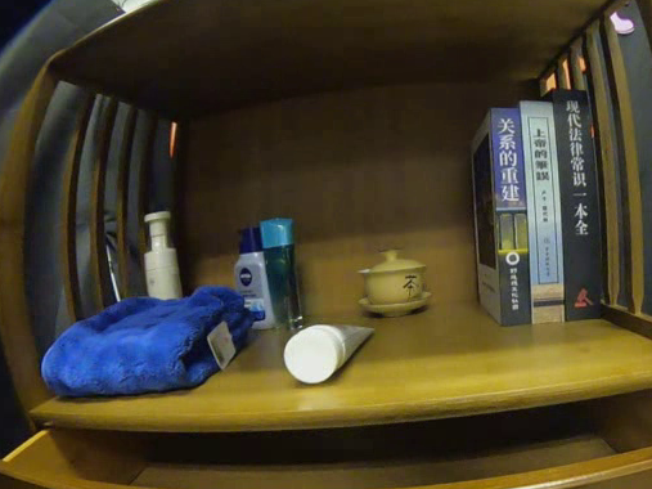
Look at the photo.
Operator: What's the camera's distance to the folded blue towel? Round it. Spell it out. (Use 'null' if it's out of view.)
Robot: thirty-two centimetres
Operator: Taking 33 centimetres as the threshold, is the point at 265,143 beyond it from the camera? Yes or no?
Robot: yes
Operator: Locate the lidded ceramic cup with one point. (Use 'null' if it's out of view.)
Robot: 395,283
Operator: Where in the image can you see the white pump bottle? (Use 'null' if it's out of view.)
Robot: 161,258
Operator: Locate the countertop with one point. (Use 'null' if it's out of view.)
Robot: 462,371
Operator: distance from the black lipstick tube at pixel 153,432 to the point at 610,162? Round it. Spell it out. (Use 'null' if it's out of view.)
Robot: null
